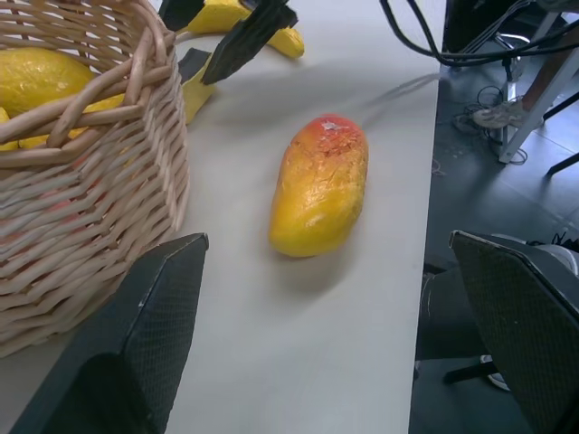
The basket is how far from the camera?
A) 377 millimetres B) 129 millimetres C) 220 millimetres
B)
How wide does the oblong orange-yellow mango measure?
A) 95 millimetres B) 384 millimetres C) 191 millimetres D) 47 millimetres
D)
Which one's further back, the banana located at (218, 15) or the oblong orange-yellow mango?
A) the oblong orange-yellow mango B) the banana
B)
